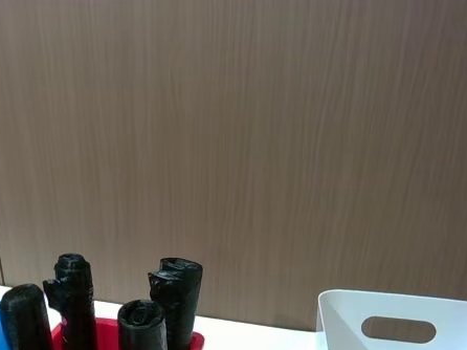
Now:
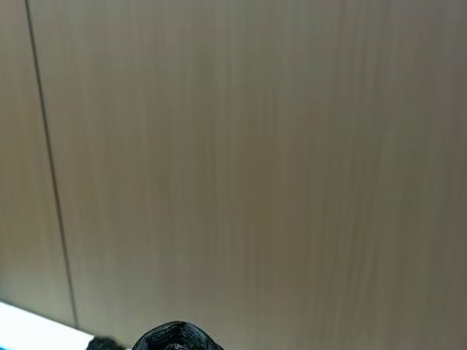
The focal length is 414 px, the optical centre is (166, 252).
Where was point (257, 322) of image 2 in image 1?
[171, 252]
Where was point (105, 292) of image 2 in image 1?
[35, 246]
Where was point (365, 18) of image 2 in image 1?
[241, 27]
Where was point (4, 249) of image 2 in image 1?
out of view
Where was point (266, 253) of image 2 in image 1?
[177, 196]
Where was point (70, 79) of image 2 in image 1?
[1, 53]
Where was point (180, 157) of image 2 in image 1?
[106, 123]
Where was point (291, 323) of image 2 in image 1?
[197, 249]
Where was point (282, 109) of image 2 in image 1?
[187, 87]
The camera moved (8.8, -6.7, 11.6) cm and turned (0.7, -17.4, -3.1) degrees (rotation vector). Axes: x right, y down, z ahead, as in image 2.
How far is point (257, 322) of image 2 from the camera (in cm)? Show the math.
In image 1: (171, 252)
Lens distortion: small
Without the rotation = (171, 252) rotated by (-0.7, 17.4, 3.1) degrees = (301, 261)
Shift in y = 261 - 322 = -61 px
Pixels from centre = 261 - 252 = 9 px
Depth = (focal length × move down - pixels from centre × move ahead) / shift = (414 × (-6.7) - 9 × 11.6) / (-61) = (-2773.8 - 104.4) / (-61) = -2878.2 / (-61) = 47.2 cm
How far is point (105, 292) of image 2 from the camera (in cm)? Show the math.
In image 1: (35, 246)
Lens distortion: small
Without the rotation = (35, 246) rotated by (-0.7, 17.4, 3.1) degrees = (165, 248)
Shift in x = 165 - 105 = 60 px
Pixels from centre = 165 - 166 = -1 px
Depth = (focal length × move right - pixels from centre × move ahead) / shift = (414 × 8.8 - (-1) × 11.6) / 60 = (3643.2 - (-11.6)) / 60 = 3654.8 / 60 = 60.9 cm
